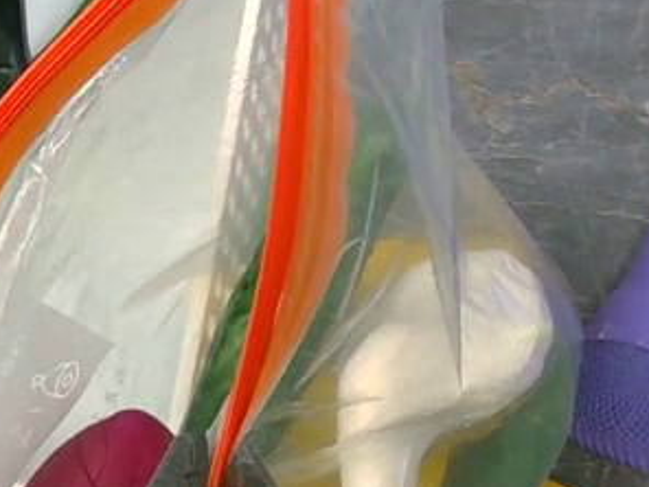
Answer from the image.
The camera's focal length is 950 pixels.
1. Pixel x=542, y=53 is less than 0.31 metres from camera, true?
Nope.
2. Roughly how far is pixel x=292, y=251 from pixel x=619, y=273 in the actual scene?
0.264 metres.
3. Tell me which of pixel x=647, y=176 and pixel x=292, y=251 sits nearer to the lens.
Pixel x=292, y=251.
